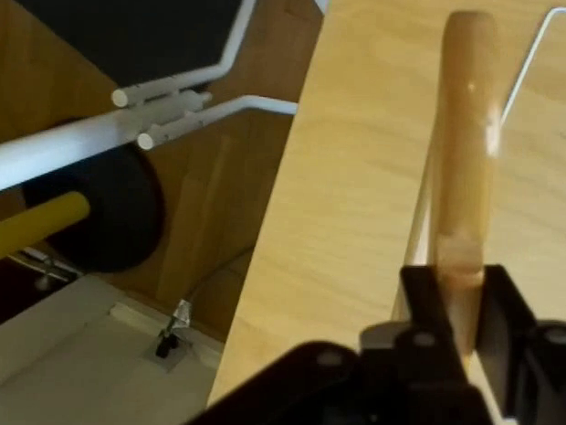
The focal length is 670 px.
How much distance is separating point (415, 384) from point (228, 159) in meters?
1.30

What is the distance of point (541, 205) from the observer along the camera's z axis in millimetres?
435

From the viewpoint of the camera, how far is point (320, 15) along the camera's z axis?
1.23m

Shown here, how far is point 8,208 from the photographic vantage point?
1.64 m

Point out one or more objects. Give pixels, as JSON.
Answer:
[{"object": "wooden hanger", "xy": [466, 124]}]

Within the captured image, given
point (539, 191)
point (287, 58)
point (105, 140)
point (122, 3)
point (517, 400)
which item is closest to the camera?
point (517, 400)

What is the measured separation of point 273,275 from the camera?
0.53m

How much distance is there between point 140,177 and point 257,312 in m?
0.96

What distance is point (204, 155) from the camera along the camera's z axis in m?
1.41

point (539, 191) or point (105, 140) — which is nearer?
point (539, 191)

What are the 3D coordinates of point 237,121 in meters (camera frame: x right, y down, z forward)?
(-0.088, -0.182, 1.361)

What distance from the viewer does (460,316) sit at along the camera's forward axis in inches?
6.08

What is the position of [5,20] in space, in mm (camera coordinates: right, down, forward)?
(-593, -411, 1507)

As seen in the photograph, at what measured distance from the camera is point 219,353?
1.49 metres

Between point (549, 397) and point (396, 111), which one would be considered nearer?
point (549, 397)

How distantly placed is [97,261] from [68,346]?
0.726ft

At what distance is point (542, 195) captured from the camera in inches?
17.05

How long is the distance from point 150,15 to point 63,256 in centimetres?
60.5
